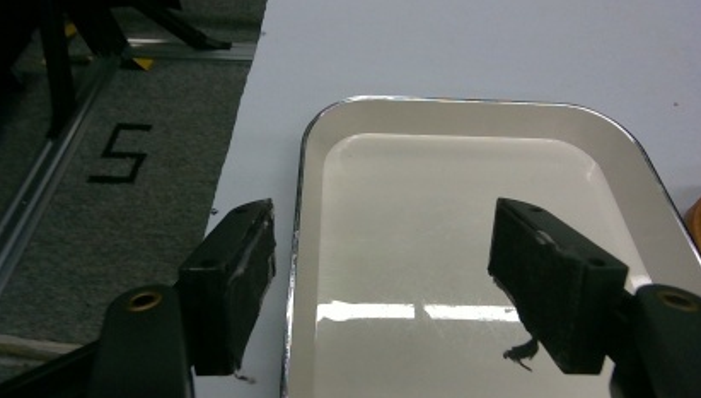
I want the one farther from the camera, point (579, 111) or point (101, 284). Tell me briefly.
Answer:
Of the pair point (579, 111) and point (101, 284), the one farther out is point (101, 284).
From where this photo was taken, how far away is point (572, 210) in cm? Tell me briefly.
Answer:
Looking through the camera, point (572, 210) is about 16.9 centimeters away.
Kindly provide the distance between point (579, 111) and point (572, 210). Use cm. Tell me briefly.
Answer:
The distance of point (579, 111) from point (572, 210) is about 5.0 centimeters.
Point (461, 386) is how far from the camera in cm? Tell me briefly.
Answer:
From the lens, point (461, 386) is about 13.0 centimeters away.
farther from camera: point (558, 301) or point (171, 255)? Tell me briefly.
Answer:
Of point (558, 301) and point (171, 255), the camera is farther from point (171, 255).
